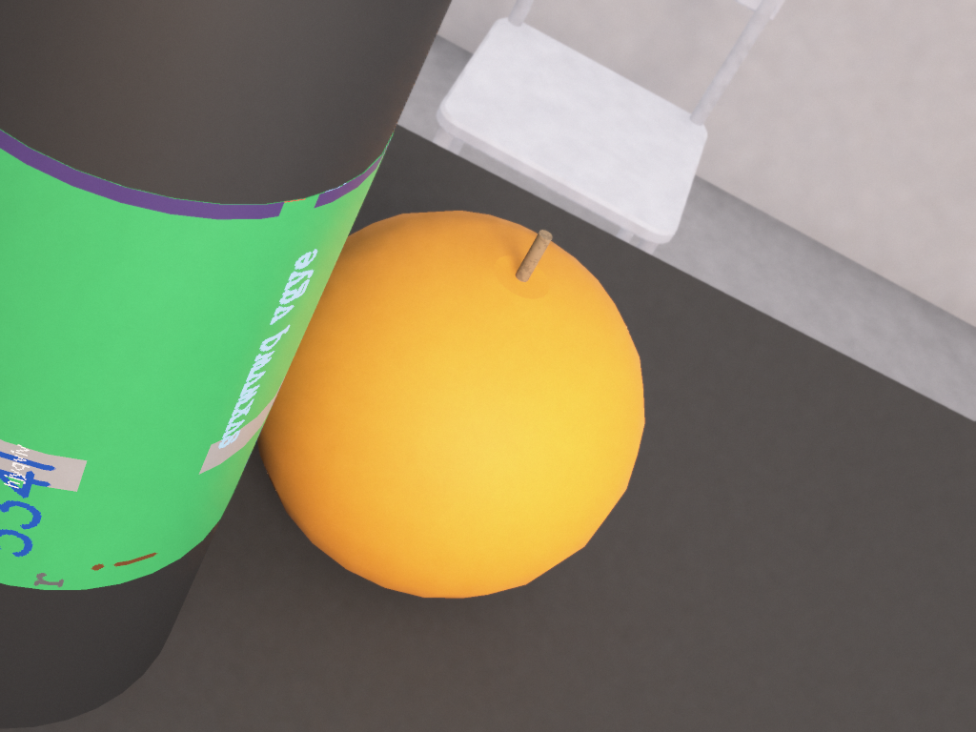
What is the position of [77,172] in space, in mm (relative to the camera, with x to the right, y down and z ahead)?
(-43, -20, 145)

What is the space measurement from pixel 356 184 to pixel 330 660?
0.390 ft

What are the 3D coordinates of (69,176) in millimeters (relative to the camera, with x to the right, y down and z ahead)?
(-44, -20, 146)

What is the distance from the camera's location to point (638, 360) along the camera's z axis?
0.851 ft

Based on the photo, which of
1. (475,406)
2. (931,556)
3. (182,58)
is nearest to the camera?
(182,58)

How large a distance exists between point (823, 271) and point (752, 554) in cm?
306.6

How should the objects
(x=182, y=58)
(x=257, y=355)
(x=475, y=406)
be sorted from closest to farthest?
(x=182, y=58)
(x=257, y=355)
(x=475, y=406)

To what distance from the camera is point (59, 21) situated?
13.4 centimetres

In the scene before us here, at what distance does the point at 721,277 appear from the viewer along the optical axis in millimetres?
3094

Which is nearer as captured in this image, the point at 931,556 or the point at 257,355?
the point at 257,355

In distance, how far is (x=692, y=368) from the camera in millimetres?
360

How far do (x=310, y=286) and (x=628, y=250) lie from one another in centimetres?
22.0

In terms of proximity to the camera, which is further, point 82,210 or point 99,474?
point 99,474

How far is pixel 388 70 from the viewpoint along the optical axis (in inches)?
5.91

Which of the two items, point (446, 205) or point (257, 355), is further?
point (446, 205)

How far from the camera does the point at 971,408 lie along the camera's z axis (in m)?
3.14

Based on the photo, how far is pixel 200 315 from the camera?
16.3cm

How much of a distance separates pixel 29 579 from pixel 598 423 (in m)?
0.10

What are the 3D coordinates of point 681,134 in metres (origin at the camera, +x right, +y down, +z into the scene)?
(0.350, -0.417, 2.501)

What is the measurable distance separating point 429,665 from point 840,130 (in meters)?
3.09

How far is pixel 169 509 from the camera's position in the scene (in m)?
0.19

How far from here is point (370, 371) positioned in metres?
0.23

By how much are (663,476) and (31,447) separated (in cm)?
18.2
